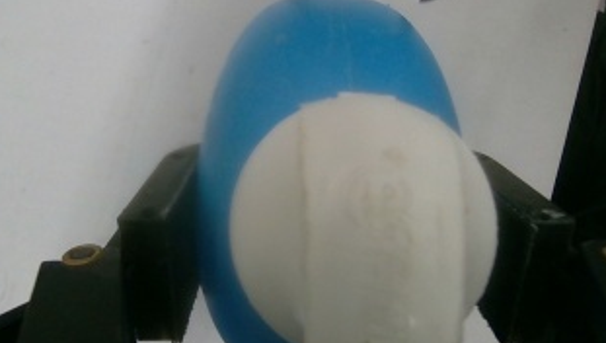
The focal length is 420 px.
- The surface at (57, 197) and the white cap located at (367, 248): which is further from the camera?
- The surface at (57, 197) is farther.
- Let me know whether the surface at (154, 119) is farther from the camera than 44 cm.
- No
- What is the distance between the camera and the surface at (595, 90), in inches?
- It's roughly 16.9 in from the lens.
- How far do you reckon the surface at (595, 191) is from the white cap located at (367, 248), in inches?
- roughly 19.5 in
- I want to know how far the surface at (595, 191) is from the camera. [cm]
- That's 44.9 cm.
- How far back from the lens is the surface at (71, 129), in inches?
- About 11.8 in from the camera.
